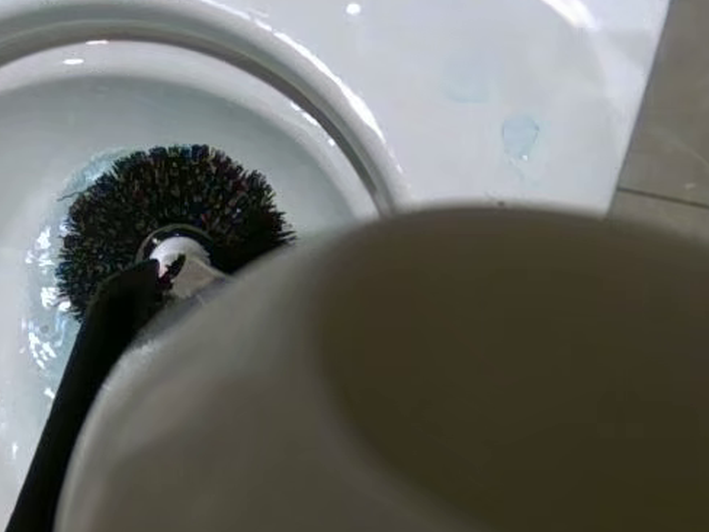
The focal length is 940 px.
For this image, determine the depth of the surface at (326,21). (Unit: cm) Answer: 38.4 centimeters
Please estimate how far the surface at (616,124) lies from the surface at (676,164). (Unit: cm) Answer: 45.9 centimeters
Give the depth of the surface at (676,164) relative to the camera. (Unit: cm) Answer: 83.8 centimeters
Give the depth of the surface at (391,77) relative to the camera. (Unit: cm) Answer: 38.9 centimeters
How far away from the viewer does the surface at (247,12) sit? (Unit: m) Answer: 0.379 meters
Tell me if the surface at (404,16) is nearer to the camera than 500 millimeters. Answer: yes
